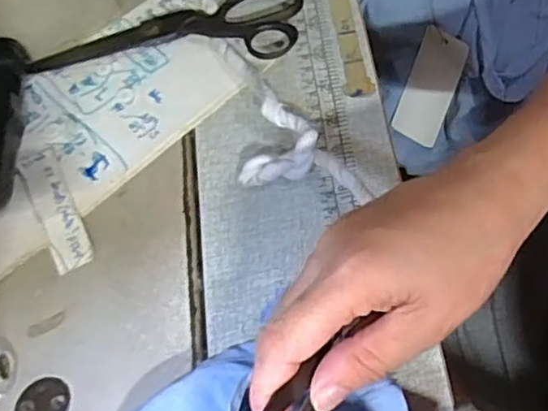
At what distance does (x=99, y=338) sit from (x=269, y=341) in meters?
0.140

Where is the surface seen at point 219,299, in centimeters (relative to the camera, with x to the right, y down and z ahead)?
(-2.4, 4.7, 34.1)

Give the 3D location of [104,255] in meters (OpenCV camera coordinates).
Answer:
(-0.084, 0.024, 0.363)

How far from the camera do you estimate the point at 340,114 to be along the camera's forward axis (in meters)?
0.373

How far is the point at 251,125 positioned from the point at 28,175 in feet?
0.406

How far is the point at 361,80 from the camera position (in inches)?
14.95

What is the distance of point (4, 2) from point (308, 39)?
0.168m

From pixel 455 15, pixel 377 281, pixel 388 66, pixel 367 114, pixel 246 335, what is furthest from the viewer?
pixel 388 66

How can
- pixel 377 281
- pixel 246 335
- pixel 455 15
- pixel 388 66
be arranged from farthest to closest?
pixel 388 66 > pixel 455 15 > pixel 246 335 > pixel 377 281

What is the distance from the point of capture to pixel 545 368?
455 millimetres

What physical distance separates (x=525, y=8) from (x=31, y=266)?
0.415 meters

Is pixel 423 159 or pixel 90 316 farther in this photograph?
pixel 423 159

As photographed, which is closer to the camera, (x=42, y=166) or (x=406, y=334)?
(x=406, y=334)

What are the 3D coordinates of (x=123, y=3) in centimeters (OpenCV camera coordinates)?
(-9.6, -13.7, 44.1)

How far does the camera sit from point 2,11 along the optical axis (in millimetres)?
386

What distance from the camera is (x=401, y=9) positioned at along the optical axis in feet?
1.763

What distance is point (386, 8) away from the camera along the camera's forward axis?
54.4 centimetres

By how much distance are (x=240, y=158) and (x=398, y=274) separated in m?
0.170

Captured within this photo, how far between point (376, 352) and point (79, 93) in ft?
0.870

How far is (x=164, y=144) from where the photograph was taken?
386 mm

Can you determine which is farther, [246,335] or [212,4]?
[212,4]

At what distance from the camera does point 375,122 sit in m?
0.366

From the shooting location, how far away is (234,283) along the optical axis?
1.124ft
